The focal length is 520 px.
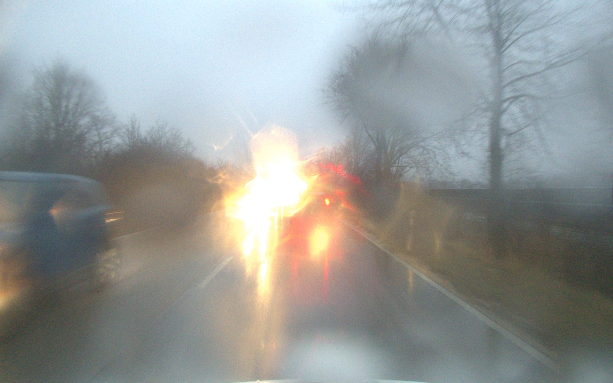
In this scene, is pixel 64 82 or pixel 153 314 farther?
pixel 64 82

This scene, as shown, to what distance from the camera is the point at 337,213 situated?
18.5m

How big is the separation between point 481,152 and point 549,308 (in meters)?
7.77

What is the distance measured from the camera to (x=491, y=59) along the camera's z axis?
13.8 m

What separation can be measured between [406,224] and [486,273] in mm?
4188

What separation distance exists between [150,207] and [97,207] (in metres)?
25.4

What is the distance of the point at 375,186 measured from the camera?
36931mm

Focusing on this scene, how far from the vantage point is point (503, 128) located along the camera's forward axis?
14996mm

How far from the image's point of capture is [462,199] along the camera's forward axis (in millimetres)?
21305

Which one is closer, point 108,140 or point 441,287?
point 441,287

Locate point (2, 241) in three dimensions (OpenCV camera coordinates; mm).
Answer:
(-3222, 527, 5368)

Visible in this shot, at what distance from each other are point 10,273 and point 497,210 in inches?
453

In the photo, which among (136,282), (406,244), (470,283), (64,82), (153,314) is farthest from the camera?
(64,82)

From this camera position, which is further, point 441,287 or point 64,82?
point 64,82

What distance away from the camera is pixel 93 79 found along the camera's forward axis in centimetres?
2932

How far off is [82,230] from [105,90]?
26060 millimetres

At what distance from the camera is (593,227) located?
458 inches

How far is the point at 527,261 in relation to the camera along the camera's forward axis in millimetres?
13427

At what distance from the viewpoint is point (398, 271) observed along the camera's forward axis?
543 inches

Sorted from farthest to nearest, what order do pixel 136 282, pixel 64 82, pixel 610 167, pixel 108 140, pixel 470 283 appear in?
pixel 108 140
pixel 64 82
pixel 610 167
pixel 470 283
pixel 136 282

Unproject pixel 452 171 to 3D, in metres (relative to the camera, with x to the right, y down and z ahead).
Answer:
(7.47, -0.87, 27.30)

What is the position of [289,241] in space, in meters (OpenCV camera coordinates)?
(-0.78, 1.81, 18.47)

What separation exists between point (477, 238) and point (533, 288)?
1089 cm
